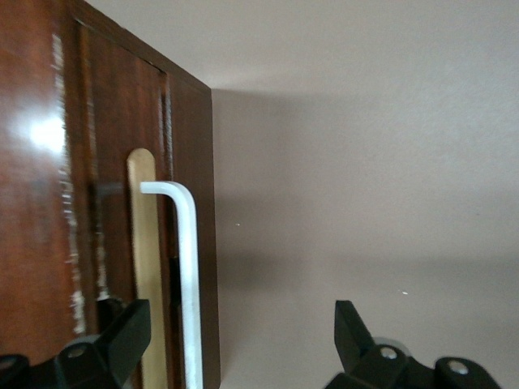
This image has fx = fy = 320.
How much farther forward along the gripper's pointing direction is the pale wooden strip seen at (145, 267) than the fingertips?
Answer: about 3.5 cm
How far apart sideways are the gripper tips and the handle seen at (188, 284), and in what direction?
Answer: left by 3.6 cm
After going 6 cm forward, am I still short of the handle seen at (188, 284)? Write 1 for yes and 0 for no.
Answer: 0
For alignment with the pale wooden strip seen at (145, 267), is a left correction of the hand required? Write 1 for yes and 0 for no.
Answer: 1
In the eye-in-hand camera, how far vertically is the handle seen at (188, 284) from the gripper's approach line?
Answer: up by 0.5 cm
